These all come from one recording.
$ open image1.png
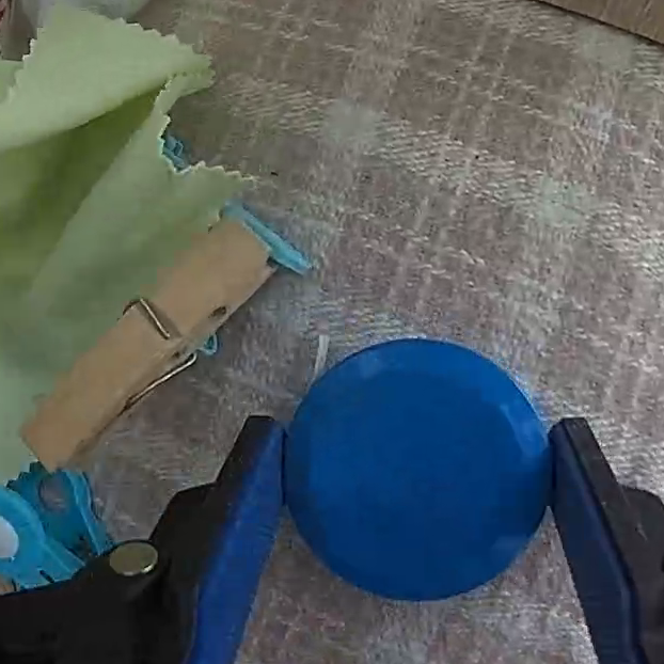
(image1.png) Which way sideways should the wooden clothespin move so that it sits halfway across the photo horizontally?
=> right
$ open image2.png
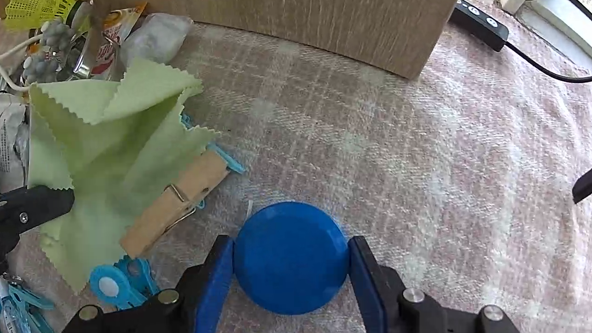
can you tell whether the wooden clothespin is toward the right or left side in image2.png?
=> left
